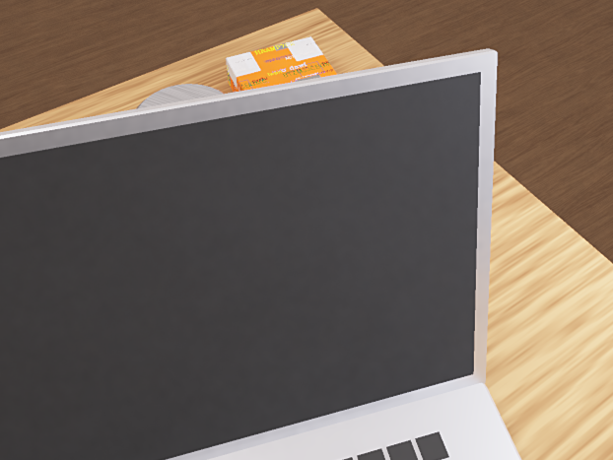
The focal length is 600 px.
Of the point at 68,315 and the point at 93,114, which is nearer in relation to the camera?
the point at 68,315

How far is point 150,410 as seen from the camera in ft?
1.097

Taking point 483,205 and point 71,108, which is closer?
point 483,205

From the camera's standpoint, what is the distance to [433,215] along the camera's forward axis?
326 mm

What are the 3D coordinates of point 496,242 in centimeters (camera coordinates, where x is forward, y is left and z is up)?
(47.4, -15.1, -1.0)

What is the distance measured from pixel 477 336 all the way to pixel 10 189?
0.275m

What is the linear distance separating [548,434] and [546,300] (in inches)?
3.98

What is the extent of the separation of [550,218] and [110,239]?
35.8cm

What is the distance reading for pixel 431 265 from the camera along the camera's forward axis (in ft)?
1.118

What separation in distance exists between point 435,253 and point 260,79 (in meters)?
0.276

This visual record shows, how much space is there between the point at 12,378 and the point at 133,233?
0.100 metres

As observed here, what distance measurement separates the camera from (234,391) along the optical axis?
0.344 metres

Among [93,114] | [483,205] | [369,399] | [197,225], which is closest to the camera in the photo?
[197,225]

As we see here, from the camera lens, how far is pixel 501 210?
494mm

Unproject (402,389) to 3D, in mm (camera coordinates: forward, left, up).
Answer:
(377, -60, -100)

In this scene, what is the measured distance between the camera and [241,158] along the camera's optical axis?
0.285 meters

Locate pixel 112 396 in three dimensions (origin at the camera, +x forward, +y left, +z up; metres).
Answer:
(0.324, 0.105, -0.090)

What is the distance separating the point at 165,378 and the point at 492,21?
7.248 ft

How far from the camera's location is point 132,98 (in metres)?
0.566

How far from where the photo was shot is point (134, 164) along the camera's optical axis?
0.273 metres

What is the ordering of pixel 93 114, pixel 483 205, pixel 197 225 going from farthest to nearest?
1. pixel 93 114
2. pixel 483 205
3. pixel 197 225

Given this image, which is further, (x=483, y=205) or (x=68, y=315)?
(x=483, y=205)

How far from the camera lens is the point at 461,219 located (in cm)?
33.2
